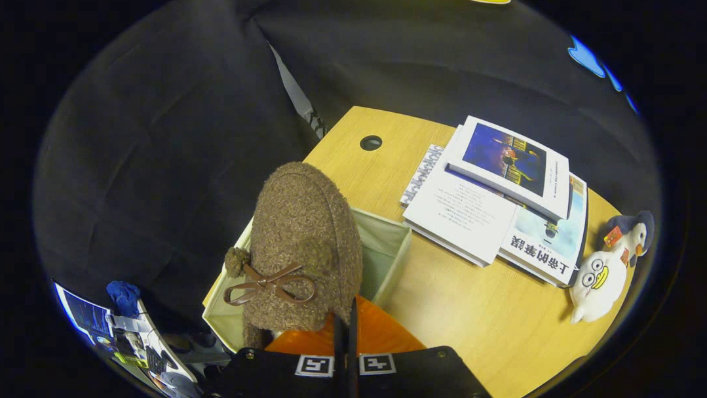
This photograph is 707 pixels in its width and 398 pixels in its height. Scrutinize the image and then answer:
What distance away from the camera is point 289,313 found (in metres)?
0.095

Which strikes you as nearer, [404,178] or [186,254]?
[404,178]

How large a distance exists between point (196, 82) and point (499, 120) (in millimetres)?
875

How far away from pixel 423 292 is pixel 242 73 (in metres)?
0.887

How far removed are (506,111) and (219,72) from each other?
84.3 cm

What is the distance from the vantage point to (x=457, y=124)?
0.504 m

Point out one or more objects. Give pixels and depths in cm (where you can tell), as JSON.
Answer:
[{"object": "wooden counter", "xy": [477, 310], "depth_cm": 26.7}, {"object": "fabric storage box", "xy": [392, 248]}, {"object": "plush penguin", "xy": [608, 271]}, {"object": "fuzzy brown shoe", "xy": [303, 244]}]

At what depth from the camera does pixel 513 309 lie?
244mm

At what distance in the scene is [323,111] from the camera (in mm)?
833

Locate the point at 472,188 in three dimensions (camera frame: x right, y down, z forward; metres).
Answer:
(0.196, -0.023, 0.315)

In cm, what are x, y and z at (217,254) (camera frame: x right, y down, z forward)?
(-59.7, 26.8, 78.3)

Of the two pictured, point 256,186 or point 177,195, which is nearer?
point 177,195

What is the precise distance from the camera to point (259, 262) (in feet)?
0.388

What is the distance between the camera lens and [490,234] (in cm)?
26.9

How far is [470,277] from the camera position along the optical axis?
302 mm

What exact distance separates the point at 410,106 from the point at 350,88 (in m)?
0.213

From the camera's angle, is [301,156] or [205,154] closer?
[205,154]

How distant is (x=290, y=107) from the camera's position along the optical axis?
2.658 feet
